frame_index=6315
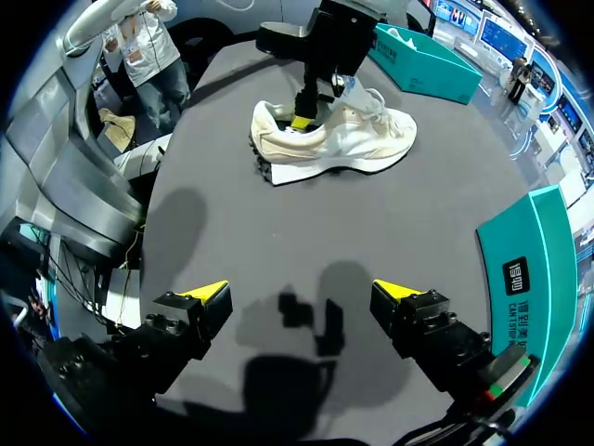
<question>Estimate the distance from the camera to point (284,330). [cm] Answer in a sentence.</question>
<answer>From the lens, point (284,330) is about 21.9 cm away.</answer>
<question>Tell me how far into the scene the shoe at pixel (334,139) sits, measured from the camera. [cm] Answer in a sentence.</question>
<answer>The z-distance from the camera to the shoe at pixel (334,139) is 24.1 cm.</answer>
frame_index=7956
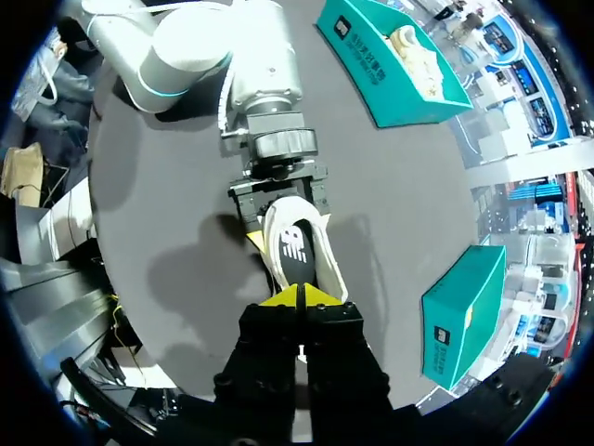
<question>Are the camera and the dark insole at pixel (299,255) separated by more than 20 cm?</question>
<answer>yes</answer>
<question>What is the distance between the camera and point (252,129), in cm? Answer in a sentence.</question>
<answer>Point (252,129) has a depth from the camera of 19.2 cm.</answer>
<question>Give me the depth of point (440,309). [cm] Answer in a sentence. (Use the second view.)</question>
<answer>Measured from the camera, point (440,309) is 32.7 cm away.</answer>
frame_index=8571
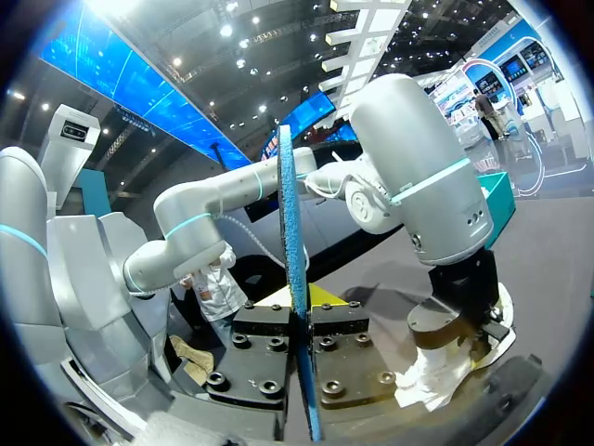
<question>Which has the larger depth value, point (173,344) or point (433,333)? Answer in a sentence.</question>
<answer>Comparing point (433,333) and point (173,344), the more distant object is point (173,344).</answer>
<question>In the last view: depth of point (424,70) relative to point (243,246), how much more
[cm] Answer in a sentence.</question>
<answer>Relative to point (243,246), point (424,70) is further back by 318.5 cm.</answer>
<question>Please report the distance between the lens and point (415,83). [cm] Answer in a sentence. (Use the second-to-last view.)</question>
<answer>The camera sees point (415,83) at a depth of 24.2 cm.</answer>
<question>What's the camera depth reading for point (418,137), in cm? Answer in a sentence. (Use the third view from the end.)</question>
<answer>Point (418,137) lies at roughly 34.1 cm from the camera.</answer>
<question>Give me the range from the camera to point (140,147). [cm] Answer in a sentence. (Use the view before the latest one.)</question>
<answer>The depth of point (140,147) is 24.9 cm.</answer>
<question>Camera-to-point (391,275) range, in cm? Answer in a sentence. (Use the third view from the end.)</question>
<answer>The depth at point (391,275) is 24.0 cm.</answer>
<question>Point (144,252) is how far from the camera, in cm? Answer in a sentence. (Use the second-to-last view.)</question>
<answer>Seen from the camera, point (144,252) lies at a depth of 24.7 cm.</answer>
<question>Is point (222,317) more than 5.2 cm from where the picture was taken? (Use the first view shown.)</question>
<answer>yes</answer>
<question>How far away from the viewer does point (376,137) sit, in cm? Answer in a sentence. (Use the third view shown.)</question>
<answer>From the lens, point (376,137) is about 17.1 cm away.</answer>
